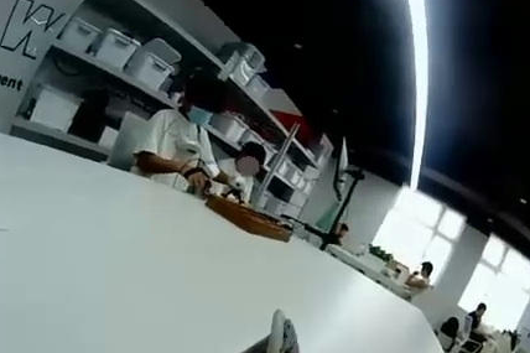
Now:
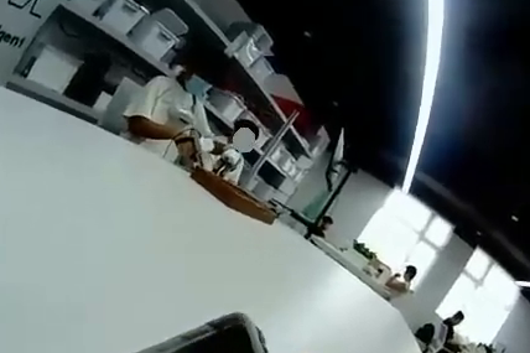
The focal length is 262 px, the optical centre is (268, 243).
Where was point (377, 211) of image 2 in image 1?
[388, 212]
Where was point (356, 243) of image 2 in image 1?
[371, 247]
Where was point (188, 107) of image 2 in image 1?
[194, 137]
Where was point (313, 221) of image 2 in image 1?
[328, 231]
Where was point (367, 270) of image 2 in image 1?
[385, 272]
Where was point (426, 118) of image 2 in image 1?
[424, 117]
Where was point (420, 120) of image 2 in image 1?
[418, 120]
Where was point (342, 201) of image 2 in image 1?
[353, 207]
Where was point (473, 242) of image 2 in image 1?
[486, 229]
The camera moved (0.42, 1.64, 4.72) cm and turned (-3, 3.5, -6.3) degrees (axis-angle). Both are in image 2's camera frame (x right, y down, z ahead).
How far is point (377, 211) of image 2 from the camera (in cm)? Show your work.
Match in image 1: (388, 212)
Lens distortion: too large to triangulate
Estimated depth ~ 535.2 cm
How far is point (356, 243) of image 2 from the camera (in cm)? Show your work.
Match in image 1: (371, 247)
Lens distortion: too large to triangulate
Estimated depth ~ 361.6 cm
